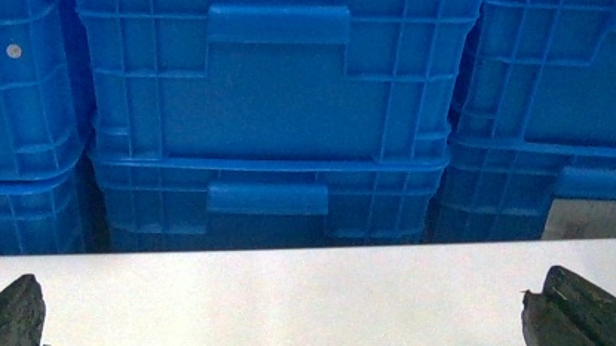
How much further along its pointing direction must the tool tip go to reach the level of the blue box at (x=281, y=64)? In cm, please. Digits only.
35.6
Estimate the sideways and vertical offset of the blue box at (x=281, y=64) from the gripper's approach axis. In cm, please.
right by 2.5 / down by 11.1
